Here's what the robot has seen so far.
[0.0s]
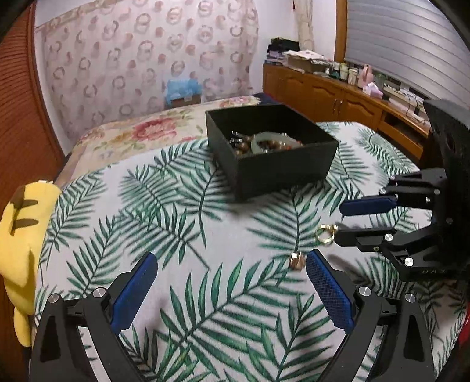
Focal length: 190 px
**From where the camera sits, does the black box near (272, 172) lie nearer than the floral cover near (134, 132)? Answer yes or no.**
yes

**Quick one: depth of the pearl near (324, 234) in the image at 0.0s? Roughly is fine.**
166 millimeters

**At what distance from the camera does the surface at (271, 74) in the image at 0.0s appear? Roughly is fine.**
1821 millimeters

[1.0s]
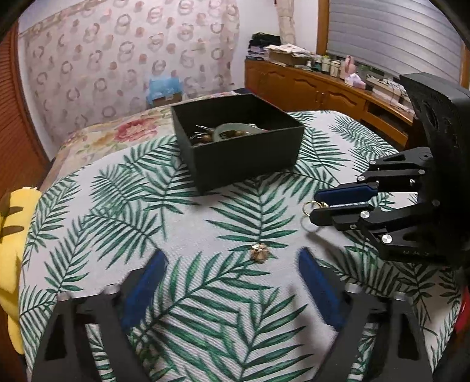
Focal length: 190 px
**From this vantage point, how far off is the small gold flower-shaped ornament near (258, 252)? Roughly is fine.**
143 millimeters

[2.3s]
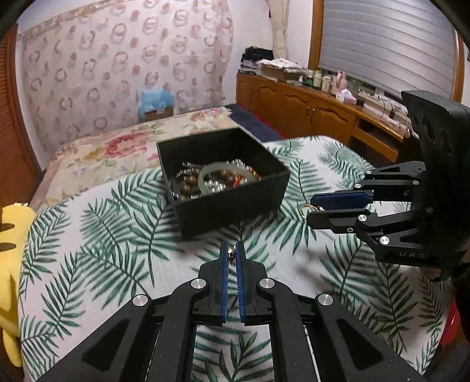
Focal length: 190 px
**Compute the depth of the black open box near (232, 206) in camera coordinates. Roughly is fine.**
188 millimeters

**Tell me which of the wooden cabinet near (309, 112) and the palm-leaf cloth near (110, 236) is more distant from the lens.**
the wooden cabinet

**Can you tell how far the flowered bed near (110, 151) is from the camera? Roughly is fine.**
882 millimeters

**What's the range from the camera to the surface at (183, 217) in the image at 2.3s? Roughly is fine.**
167 millimeters

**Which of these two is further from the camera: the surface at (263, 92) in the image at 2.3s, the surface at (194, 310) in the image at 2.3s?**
the surface at (263, 92) in the image at 2.3s

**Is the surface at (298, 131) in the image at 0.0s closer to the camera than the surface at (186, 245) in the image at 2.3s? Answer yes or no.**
no

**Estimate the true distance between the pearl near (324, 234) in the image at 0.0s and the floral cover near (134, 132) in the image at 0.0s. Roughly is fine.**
1124 millimeters

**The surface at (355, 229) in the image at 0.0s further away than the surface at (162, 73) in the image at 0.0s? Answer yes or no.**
no

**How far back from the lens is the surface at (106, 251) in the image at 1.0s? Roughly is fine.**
139 millimeters

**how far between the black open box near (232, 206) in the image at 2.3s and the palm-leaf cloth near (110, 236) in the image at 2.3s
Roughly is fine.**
149 millimeters

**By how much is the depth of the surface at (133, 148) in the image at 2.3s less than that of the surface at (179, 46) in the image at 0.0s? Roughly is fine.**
517 millimeters

